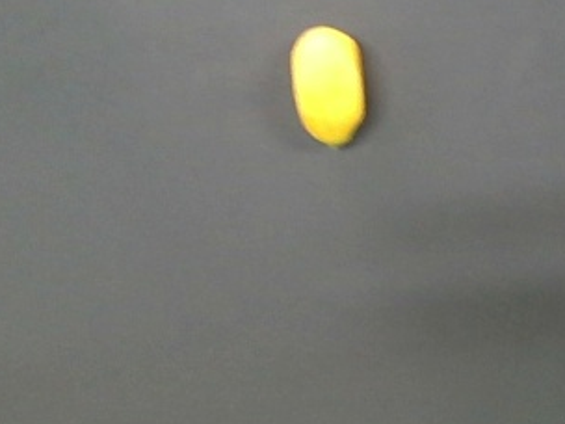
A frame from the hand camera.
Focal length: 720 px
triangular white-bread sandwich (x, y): Not in view.
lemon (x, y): [331, 86]
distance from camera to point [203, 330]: 60.1cm.
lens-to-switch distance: Can't see any switch.
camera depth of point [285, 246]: 57.0cm.
